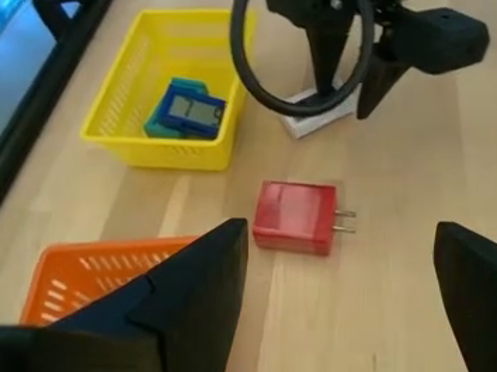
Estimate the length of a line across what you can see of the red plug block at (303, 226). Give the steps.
Physical span ≈ 4.8 cm
Opposite edges: (300, 251), (309, 184)
Span in pixels = √((309 − 300)² + (251 − 184)²) = 68 px
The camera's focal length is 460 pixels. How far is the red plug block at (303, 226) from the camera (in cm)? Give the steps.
Depth = focal length × physical span / span in pixels = 460 × 4.8 / 68 = 32.5 cm
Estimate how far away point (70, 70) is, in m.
0.465
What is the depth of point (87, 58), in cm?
47.9
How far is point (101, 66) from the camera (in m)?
0.469
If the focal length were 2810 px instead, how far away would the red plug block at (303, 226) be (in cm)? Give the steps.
Depth = focal length × physical span / span in pixels = 2810 × 4.8 / 68 = 198.4 cm
